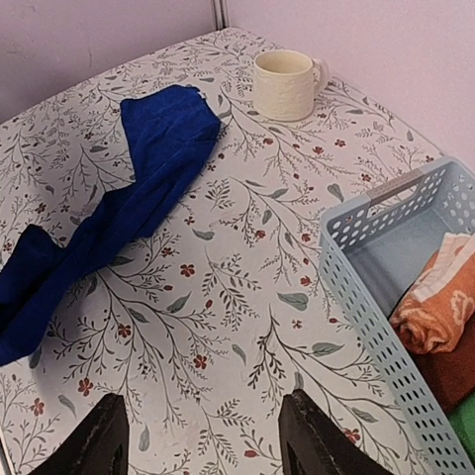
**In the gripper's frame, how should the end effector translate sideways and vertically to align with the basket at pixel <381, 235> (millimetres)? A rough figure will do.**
right by 211, down by 63

